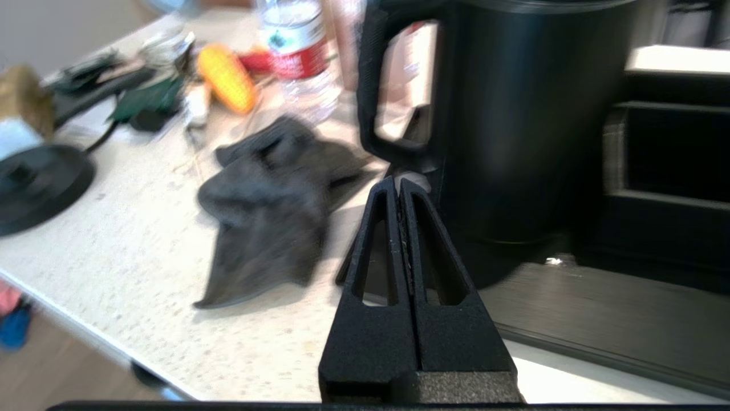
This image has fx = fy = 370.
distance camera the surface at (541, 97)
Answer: 20.4 centimetres
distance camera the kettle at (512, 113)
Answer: 21.5 centimetres
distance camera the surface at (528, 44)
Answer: 18.6 centimetres
